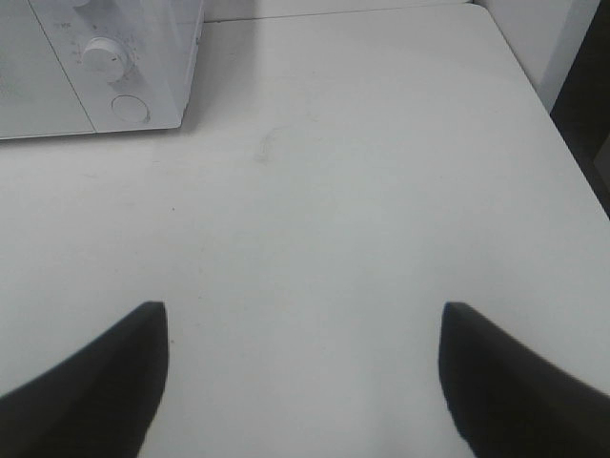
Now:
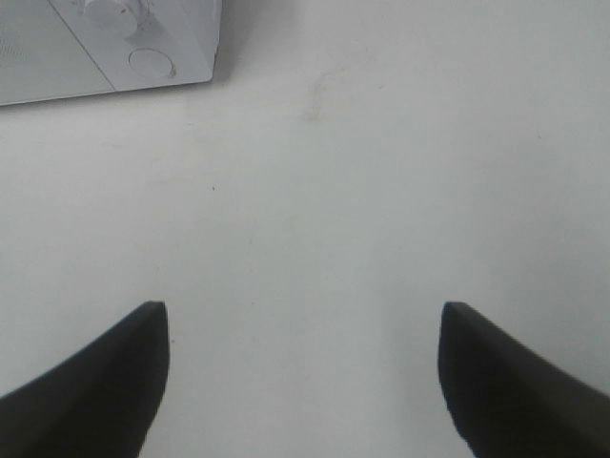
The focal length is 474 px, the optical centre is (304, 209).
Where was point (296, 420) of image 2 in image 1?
[229, 392]
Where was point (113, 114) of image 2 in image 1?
[91, 152]
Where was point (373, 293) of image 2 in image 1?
[303, 290]
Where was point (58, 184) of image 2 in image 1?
[33, 204]
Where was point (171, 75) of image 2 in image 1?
[145, 120]
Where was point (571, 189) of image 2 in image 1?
[465, 215]
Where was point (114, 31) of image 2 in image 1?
[104, 76]
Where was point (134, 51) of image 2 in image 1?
[117, 97]
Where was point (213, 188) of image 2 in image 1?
[172, 209]
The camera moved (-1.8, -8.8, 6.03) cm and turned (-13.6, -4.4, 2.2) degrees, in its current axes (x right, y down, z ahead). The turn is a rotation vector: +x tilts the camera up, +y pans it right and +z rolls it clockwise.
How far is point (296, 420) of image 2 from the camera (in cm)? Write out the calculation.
In image 1: (229, 392)
Lens distortion: small
With the camera's turn undone = (229, 392) rotated by (13.6, 4.4, -2.2) degrees = (274, 272)
Parallax in y = 272 − 420 = -148 px
Pixels from centre = 272 − 209 = 63 px
Depth = (focal length × move down − pixels from centre × move ahead) ÷ parallax = (474 × (-8.8) − 63 × 6.03) ÷ (-148) = (-4171.2 − 379.89) ÷ (-148) = -4551.09 ÷ (-148) = 30.8 cm
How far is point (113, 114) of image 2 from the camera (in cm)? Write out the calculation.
In image 1: (91, 152)
Lens distortion: small
With the camera's turn undone = (91, 152) rotated by (13.6, 4.4, -2.2) degrees = (119, 44)
Parallax in y = 44 − 114 = -70 px
Pixels from centre = 44 − 209 = -165 px
Depth = (focal length × move down − pixels from centre × move ahead) ÷ parallax = (474 × (-8.8) − (-165) × 6.03) ÷ (-70) = (-4171.2 − (-994.95)) ÷ (-70) = -3176.25 ÷ (-70) = 45.4 cm
